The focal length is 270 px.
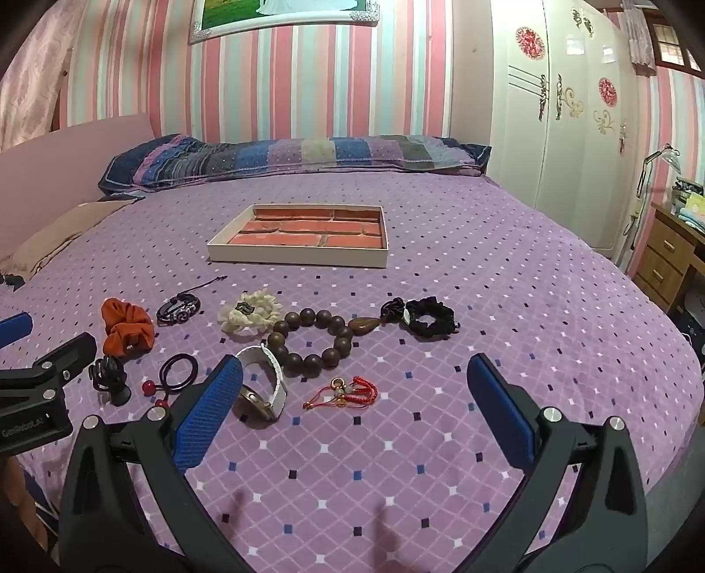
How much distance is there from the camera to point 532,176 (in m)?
1.263

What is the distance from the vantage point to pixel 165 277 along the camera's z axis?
41.9cm

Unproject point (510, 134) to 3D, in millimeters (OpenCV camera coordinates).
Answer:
(869, -802, 1145)

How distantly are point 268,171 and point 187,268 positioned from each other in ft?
2.849

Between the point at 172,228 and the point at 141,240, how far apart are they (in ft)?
0.335

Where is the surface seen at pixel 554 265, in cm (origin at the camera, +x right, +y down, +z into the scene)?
(43.9, -3.3, 47.1)

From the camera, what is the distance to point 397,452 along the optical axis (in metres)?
0.194

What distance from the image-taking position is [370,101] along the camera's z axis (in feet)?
5.148

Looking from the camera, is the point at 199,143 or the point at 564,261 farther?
the point at 199,143

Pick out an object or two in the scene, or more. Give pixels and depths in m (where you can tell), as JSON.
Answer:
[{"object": "brown wooden bead bracelet", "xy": [313, 341]}, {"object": "shallow cream brick-lined tray", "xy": [299, 255], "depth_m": 0.457}]

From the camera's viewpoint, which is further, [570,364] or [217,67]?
[217,67]

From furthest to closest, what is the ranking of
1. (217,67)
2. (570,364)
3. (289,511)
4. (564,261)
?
(217,67), (564,261), (570,364), (289,511)

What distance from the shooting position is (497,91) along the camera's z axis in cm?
102.1

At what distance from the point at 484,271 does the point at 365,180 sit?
74.0 centimetres

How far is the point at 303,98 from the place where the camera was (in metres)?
1.533

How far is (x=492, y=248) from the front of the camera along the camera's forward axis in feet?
1.754

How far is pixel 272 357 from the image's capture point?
0.822ft

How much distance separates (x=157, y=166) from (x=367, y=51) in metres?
1.524
